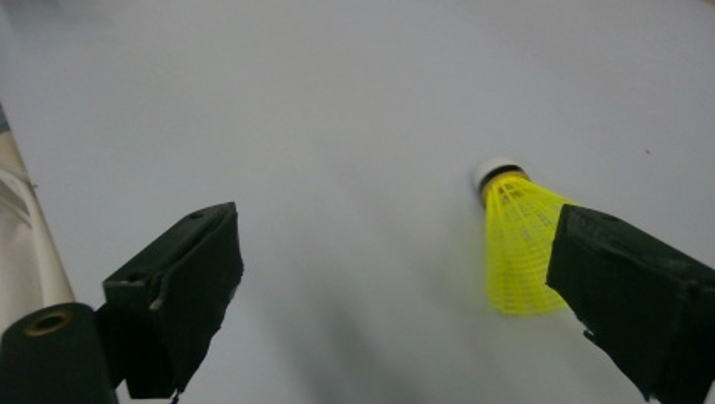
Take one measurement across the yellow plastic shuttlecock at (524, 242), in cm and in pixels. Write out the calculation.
Physical span ≈ 7.5 cm
Opposite edges: (524, 170), (524, 313)
Span in the image = 313 - 170 = 143 px
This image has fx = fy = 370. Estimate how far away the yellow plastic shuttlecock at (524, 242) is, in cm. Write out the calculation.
Distance from the camera = focal length * physical span / span in the image = 370 * 7.5 / 143 = 19.4 cm
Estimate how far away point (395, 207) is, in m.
0.211
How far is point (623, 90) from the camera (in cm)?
25.6
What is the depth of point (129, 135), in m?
0.241
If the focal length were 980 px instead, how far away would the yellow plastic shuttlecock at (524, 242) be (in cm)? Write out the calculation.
Distance from the camera = focal length * physical span / span in the image = 980 * 7.5 / 143 = 51.4 cm
